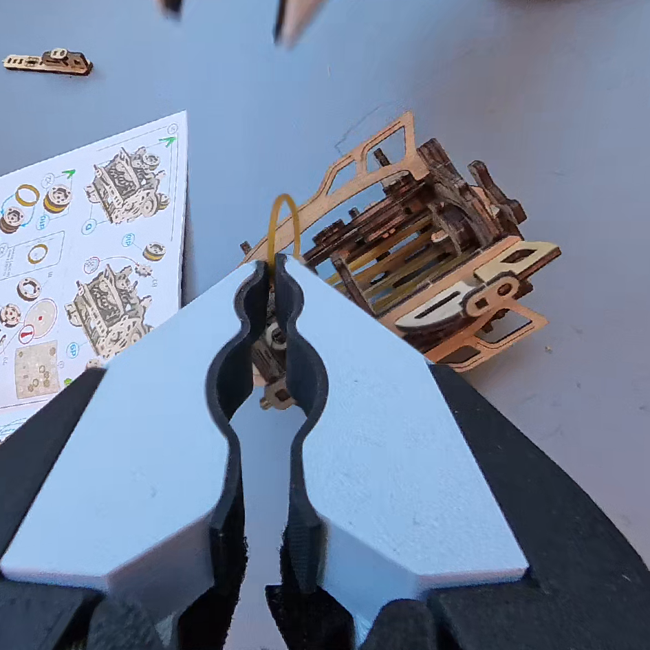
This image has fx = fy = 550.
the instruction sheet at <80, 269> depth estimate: 11 inches
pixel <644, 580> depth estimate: 3 inches
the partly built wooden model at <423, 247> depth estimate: 7 inches
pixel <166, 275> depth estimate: 10 inches
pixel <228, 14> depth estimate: 12 inches
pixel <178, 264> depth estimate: 10 inches
